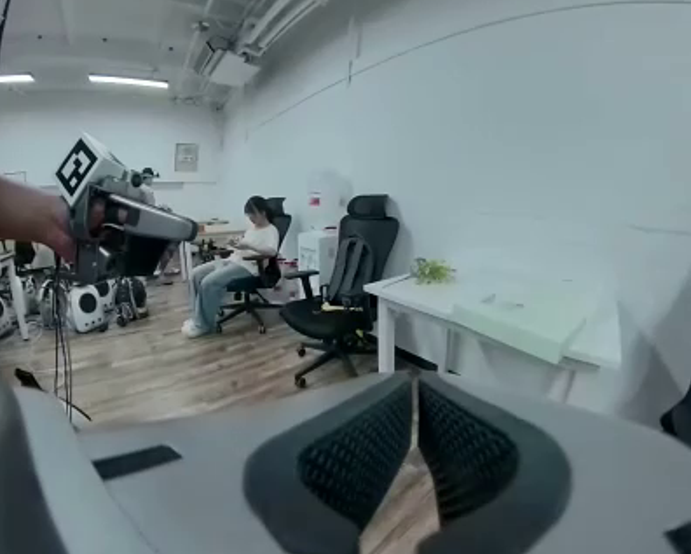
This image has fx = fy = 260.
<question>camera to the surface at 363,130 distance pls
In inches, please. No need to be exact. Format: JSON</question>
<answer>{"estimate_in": 71}</answer>
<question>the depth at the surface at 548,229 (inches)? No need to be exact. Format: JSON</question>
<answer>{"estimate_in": 37}</answer>
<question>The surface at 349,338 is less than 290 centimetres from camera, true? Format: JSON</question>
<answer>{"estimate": true}</answer>
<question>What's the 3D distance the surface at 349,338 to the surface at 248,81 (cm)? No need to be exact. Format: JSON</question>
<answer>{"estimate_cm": 459}</answer>
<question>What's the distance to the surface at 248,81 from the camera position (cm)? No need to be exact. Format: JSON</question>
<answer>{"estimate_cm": 389}</answer>
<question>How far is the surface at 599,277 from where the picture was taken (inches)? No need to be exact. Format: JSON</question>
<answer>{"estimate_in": 31}</answer>
